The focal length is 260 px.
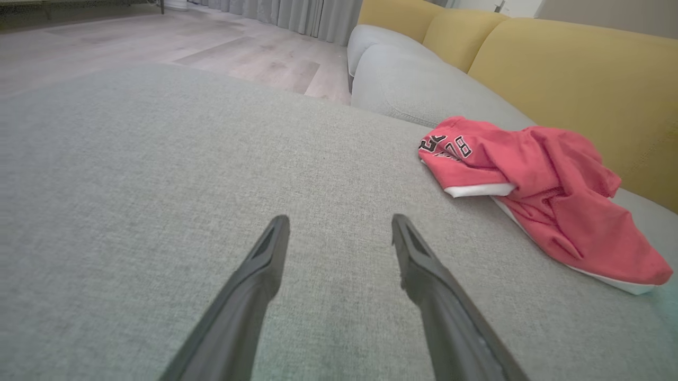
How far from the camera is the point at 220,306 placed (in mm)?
67

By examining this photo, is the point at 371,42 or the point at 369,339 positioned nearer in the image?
the point at 369,339

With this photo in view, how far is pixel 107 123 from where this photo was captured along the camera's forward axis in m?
0.207

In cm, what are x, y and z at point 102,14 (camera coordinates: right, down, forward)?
(-172.3, -137.5, 176.8)

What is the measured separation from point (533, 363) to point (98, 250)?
241 mm

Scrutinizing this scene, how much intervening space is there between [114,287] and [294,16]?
12.186ft

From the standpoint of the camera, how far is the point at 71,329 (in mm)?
103

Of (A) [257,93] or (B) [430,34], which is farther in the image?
(B) [430,34]

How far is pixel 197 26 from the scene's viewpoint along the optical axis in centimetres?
213.4

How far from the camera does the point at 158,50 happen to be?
1.449 metres

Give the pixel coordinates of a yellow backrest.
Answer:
(577, 80)

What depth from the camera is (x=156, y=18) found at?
2.002 metres

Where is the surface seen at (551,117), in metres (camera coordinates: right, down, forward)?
(0.696, -0.278, 0.828)

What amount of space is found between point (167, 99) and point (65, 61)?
4.659 feet

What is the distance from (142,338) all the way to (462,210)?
0.227m

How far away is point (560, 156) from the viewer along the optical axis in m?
0.207

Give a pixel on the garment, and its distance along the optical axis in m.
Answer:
(535, 179), 0.205 m

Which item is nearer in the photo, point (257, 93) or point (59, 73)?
point (257, 93)

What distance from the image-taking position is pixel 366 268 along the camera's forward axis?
0.157 m
